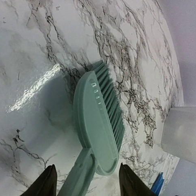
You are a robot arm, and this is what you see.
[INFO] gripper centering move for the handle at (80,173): left by 0.5 centimetres / down by 0.1 centimetres
